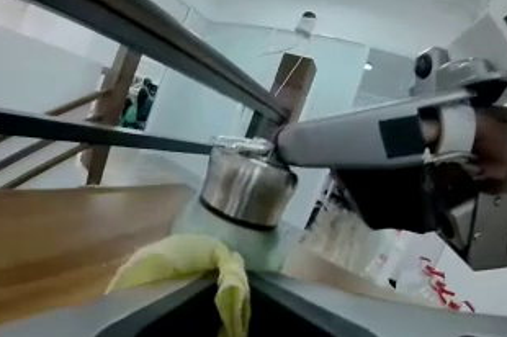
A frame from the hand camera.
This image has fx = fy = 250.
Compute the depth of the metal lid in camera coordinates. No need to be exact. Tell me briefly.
It's 13 cm away.

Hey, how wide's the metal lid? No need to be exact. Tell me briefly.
Maybe 5 cm.

